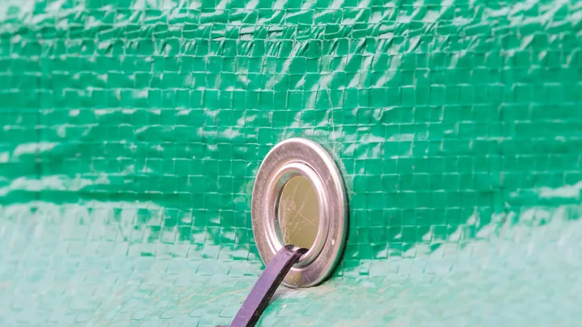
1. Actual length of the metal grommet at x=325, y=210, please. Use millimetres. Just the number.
24
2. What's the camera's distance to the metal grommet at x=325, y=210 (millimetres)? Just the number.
199
